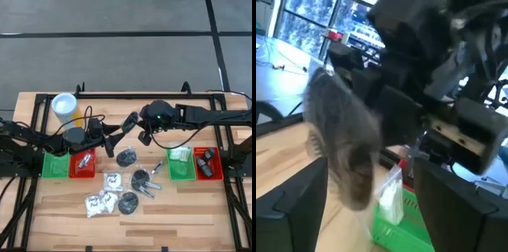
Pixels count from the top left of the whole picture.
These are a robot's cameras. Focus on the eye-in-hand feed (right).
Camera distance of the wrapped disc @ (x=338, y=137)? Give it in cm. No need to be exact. 14 cm.
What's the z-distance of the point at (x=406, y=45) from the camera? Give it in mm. 177 mm.
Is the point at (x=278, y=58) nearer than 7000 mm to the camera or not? Yep.
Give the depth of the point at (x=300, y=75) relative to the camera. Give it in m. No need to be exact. 3.98 m.
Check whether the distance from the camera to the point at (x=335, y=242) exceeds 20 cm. Yep.
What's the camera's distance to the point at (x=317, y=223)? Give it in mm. 80 mm.
